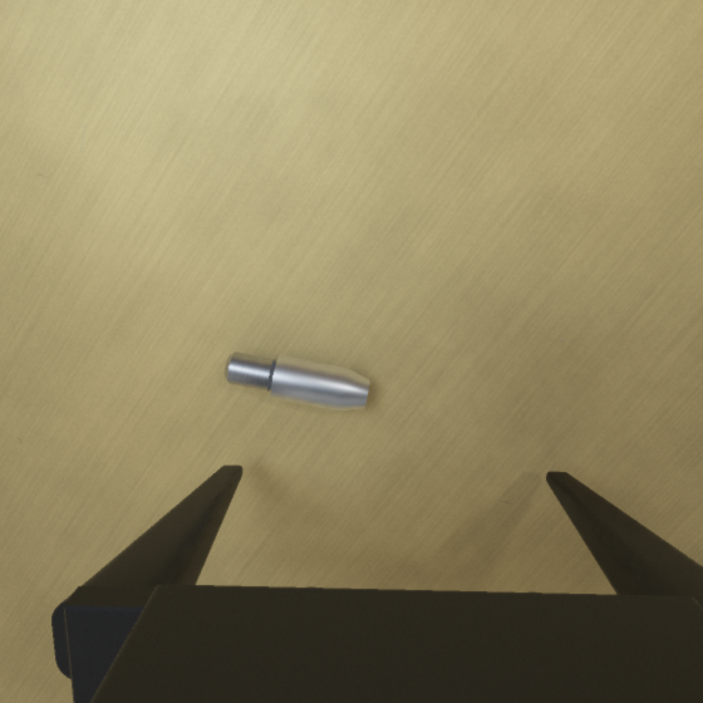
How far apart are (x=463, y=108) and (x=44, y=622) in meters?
0.207

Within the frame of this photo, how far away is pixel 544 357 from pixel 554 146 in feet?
0.188

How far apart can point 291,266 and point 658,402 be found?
112 mm

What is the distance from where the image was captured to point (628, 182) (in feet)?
0.518

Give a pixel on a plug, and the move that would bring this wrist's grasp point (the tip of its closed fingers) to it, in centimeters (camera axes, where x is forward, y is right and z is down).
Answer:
[299, 381], offset (-0.6, -2.6, -2.7)

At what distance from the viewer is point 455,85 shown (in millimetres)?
155

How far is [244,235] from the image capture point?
0.166 meters

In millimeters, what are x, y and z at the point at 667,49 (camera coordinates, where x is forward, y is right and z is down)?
(150, 80, -76)

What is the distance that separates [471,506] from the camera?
0.181 metres

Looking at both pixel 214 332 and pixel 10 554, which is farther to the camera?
pixel 10 554

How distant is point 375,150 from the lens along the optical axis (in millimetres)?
159

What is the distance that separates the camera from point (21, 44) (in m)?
0.158

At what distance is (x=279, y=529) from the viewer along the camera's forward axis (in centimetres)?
18.6

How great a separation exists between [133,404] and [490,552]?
0.118 m

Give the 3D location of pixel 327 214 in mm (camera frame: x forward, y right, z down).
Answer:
(164, -7, -38)

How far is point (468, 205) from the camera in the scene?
16.1 centimetres

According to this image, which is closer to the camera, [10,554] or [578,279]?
[578,279]
